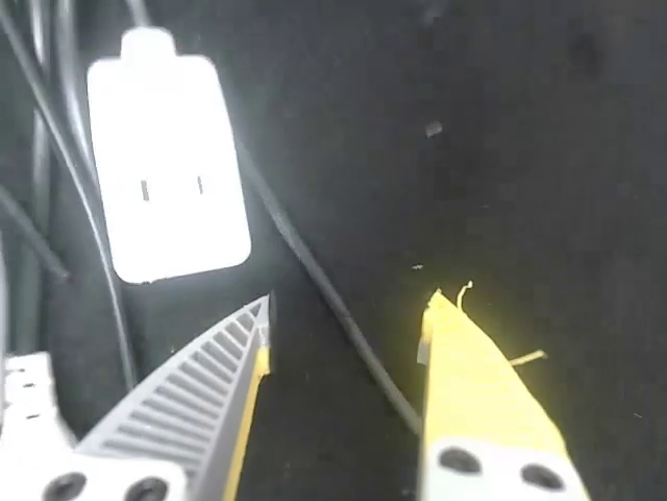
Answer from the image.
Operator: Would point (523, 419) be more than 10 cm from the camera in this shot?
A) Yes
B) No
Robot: B)
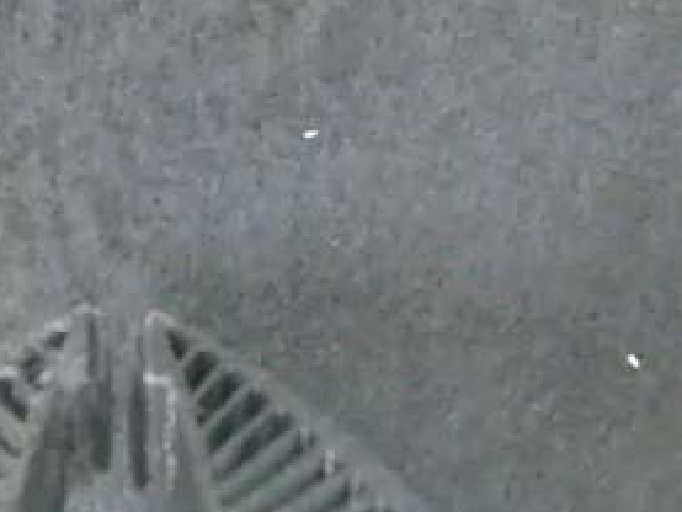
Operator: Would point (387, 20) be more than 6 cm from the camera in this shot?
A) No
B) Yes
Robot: B)
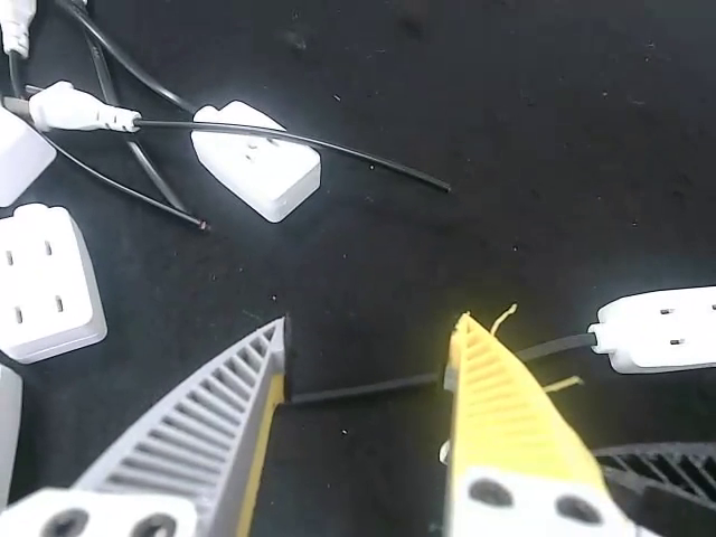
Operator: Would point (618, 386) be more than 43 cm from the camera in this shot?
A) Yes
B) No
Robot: B)
